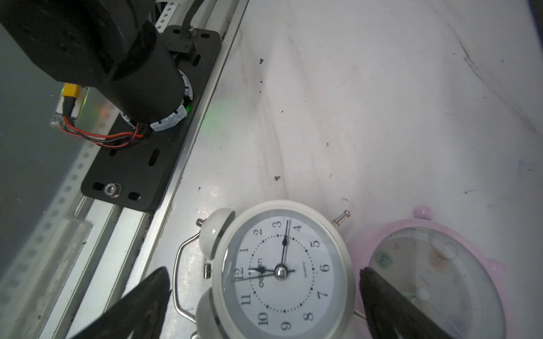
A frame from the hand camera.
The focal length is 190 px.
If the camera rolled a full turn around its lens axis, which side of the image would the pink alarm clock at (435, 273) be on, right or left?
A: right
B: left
A: right
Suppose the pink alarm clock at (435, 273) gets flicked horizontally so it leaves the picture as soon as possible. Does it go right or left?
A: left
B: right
B: right
